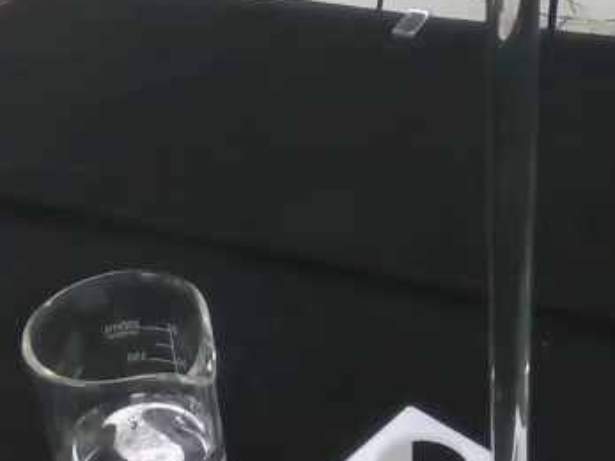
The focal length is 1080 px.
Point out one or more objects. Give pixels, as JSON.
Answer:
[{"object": "clear glass rod", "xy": [509, 238]}]

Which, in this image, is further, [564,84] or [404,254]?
[564,84]

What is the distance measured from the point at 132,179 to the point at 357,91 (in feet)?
0.592

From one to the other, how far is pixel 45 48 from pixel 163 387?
1.708ft

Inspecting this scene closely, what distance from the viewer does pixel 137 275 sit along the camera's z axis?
1.421 feet

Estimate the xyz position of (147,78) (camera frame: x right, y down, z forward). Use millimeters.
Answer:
(-116, -111, 795)

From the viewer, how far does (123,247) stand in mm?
621

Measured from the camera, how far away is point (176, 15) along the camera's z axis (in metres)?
0.891

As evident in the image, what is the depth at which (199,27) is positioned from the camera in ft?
2.849

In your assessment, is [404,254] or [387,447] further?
[404,254]

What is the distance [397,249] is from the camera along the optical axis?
1.980ft

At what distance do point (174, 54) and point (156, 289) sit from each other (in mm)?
428

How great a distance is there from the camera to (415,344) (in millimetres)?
535

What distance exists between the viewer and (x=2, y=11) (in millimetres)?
913

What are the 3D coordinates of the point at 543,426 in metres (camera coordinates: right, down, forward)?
(0.106, 0.088, 0.484)

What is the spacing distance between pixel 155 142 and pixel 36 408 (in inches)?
9.80

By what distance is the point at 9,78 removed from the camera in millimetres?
808
